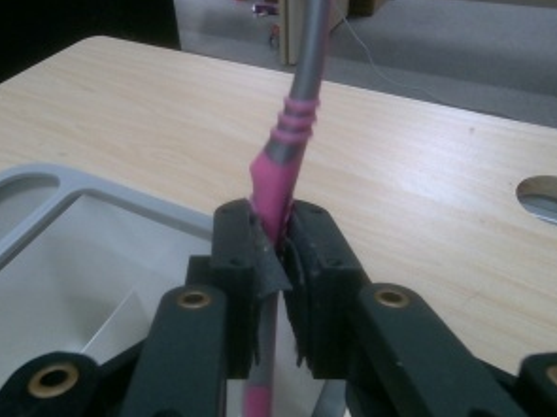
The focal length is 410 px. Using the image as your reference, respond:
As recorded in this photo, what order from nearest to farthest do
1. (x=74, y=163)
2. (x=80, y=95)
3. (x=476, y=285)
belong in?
(x=476, y=285), (x=74, y=163), (x=80, y=95)

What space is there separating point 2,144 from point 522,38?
209.0 cm

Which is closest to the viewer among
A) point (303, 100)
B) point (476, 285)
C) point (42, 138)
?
point (303, 100)

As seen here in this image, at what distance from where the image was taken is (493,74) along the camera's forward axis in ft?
5.471

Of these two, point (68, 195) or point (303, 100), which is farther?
point (68, 195)

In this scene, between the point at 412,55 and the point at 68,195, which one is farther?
the point at 412,55

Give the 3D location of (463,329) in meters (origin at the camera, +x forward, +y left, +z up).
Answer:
(0.227, -0.096, -0.063)

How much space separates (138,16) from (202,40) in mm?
876

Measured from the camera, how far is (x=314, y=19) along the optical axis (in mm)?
85

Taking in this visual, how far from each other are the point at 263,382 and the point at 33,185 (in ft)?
0.398

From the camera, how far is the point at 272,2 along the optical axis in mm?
2192

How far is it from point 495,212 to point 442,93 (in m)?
1.447

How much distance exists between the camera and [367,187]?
1.002ft

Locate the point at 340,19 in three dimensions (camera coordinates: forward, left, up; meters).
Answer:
(2.034, -0.296, 0.920)

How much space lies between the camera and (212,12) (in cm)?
223.8

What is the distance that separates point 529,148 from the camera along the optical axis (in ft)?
1.091

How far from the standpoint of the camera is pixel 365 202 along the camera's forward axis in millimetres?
294

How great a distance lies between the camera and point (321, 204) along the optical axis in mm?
294

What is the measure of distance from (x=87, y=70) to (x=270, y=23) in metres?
1.824

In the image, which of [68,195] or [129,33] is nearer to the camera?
[68,195]

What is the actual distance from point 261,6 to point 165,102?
2.039 metres

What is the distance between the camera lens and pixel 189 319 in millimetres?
63

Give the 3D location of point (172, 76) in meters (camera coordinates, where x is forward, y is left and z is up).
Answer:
(0.432, 0.115, 0.143)
